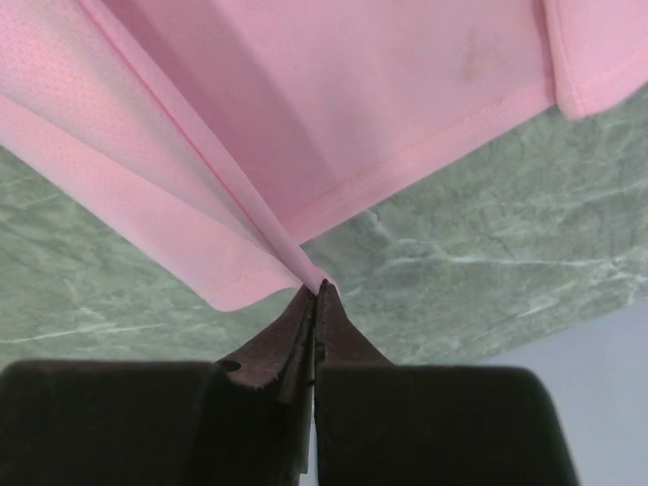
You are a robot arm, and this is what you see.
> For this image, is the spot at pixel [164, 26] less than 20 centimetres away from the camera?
Yep.
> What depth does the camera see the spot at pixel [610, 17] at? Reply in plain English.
From the viewpoint of this photo, the spot at pixel [610, 17] is 13.4 centimetres away.
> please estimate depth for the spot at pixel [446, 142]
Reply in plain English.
From the look of it, the spot at pixel [446, 142] is 16.1 centimetres from the camera.
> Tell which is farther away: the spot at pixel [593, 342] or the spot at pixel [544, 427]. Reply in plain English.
Of the spot at pixel [593, 342] and the spot at pixel [544, 427], the more remote from the camera is the spot at pixel [593, 342].
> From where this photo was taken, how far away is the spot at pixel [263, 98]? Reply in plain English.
The distance between the lens and the spot at pixel [263, 98] is 13.3 centimetres.
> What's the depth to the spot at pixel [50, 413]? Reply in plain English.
The picture puts the spot at pixel [50, 413] at a depth of 3.1 centimetres.
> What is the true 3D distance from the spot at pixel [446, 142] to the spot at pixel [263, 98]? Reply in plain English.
In the real scene, the spot at pixel [446, 142] and the spot at pixel [263, 98] are separated by 7.5 centimetres, point to point.
